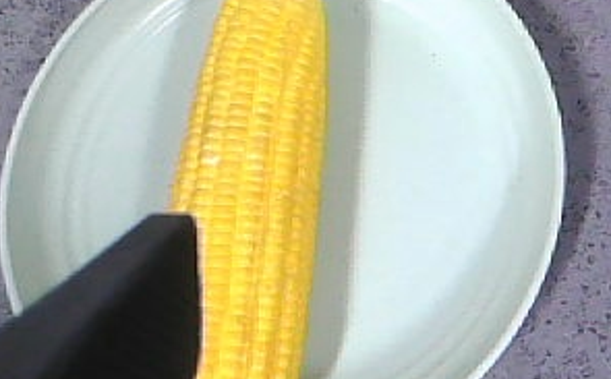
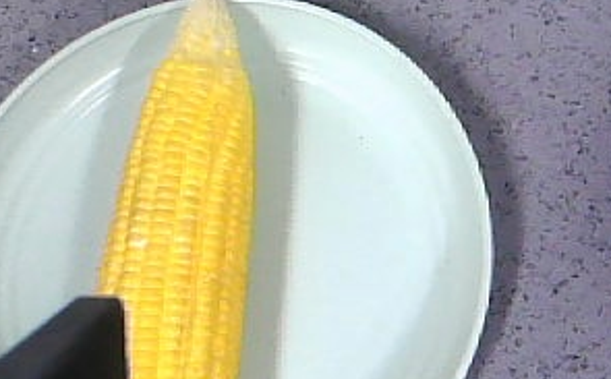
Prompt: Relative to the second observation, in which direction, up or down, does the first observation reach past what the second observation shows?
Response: down

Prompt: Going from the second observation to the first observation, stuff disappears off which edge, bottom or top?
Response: top

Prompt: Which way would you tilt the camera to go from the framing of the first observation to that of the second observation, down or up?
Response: up

